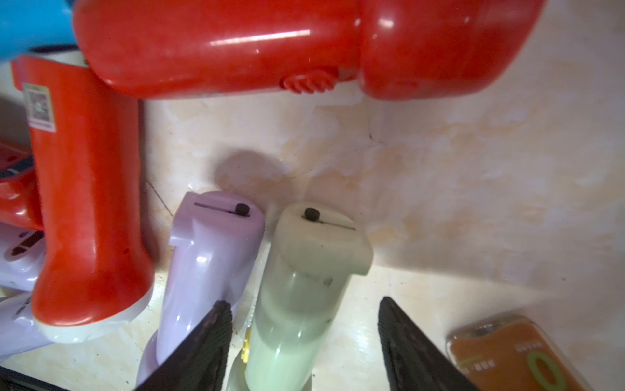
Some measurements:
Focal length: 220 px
in-plane offset from the gripper axis to the amber jar near (520, 355) = 0.092 metres right; 0.013 metres down.
TCP aim correction toward the lilac flashlight near (210, 250) = 0.038 metres left; 0.029 metres up.
the red flashlight near (236, 50) forward distance from tips along the gripper's axis = 0.007 metres.
pre-approach TCP alignment for the red flashlight near (236, 50) = 0.019 metres left; 0.092 metres up.
fingertips to the pale green flashlight near (304, 267) = 0.028 metres.
